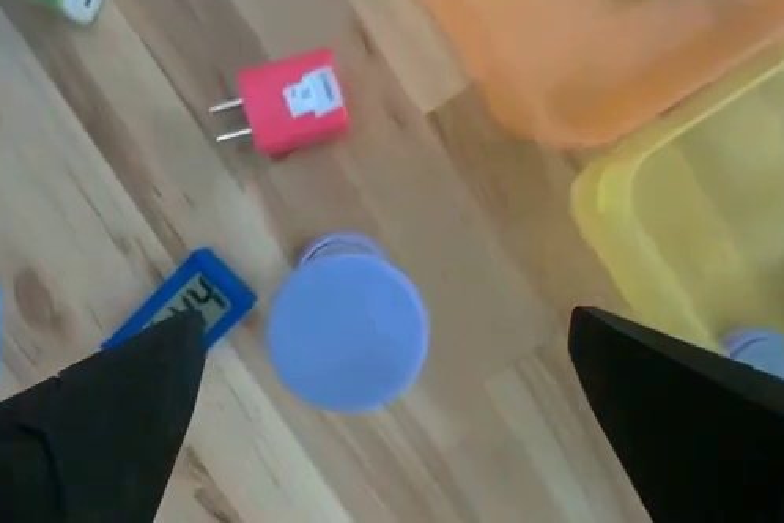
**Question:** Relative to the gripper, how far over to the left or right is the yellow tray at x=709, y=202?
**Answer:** 155 millimeters right

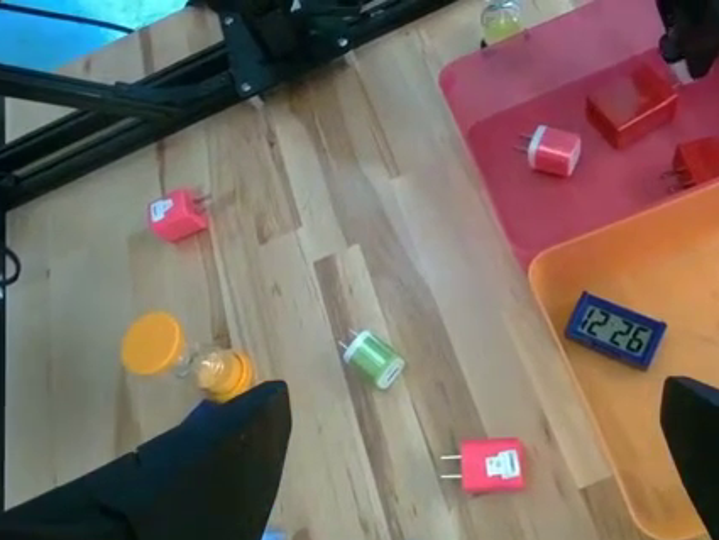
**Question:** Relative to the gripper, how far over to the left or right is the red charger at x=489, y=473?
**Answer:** 24 millimeters right

